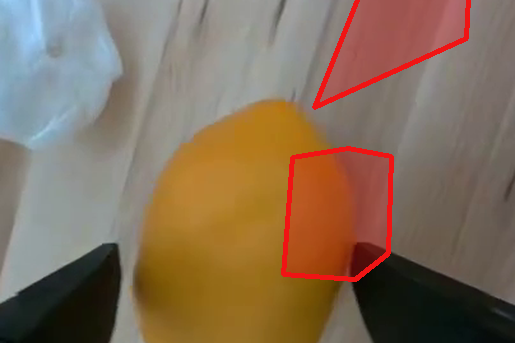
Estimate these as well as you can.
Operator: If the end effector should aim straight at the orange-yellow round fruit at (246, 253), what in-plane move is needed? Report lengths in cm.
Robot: Right: 0 cm, then up: 1 cm
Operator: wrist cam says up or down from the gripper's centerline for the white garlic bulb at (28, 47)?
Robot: Up
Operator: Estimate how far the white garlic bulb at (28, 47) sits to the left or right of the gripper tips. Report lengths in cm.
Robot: Left: 6 cm
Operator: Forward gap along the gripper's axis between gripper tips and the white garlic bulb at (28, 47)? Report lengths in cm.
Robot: 3 cm
